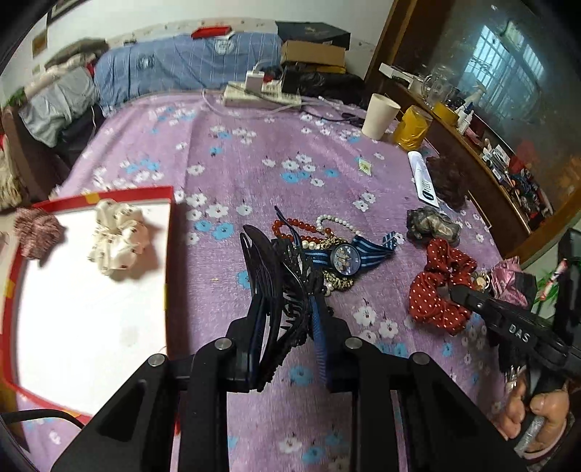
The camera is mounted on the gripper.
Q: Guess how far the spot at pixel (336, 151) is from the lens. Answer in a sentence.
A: The range from the camera to the spot at pixel (336, 151) is 38.9 centimetres.
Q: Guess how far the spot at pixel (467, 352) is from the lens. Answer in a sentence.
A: The range from the camera to the spot at pixel (467, 352) is 22.1 centimetres.
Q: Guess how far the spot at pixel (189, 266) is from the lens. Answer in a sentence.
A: The range from the camera to the spot at pixel (189, 266) is 22.1 centimetres.
